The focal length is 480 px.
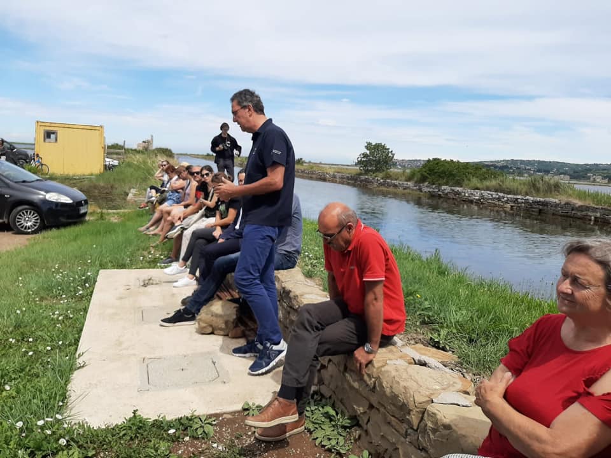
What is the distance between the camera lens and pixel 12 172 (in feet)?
33.0

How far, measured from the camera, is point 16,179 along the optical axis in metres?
9.95

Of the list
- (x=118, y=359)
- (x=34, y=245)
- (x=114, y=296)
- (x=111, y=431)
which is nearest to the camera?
(x=111, y=431)

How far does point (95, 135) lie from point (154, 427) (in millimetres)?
21446

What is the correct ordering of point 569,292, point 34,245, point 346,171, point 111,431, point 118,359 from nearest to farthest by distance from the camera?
point 569,292 < point 111,431 < point 118,359 < point 34,245 < point 346,171

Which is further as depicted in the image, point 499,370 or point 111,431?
point 111,431

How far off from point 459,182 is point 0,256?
34.3 metres

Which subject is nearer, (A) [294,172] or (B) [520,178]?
(A) [294,172]

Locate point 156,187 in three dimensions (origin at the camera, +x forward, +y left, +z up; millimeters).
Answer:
(11609, 3581, 985)

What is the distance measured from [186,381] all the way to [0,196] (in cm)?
814

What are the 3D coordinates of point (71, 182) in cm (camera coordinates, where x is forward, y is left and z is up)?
(1798, 869, 172)

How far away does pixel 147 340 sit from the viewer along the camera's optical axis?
13.5ft

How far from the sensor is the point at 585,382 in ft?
5.11

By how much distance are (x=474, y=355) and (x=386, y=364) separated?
991mm

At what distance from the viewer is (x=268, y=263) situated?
12.4ft

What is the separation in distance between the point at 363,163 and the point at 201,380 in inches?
2158

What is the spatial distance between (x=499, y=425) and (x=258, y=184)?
2.27 m

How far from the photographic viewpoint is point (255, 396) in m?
3.23

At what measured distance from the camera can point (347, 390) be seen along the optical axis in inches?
115

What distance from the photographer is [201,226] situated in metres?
6.34

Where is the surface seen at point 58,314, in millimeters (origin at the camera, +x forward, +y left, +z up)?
(4629, 2365, -819)

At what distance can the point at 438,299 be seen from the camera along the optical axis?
14.7ft

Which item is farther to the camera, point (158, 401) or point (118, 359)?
point (118, 359)
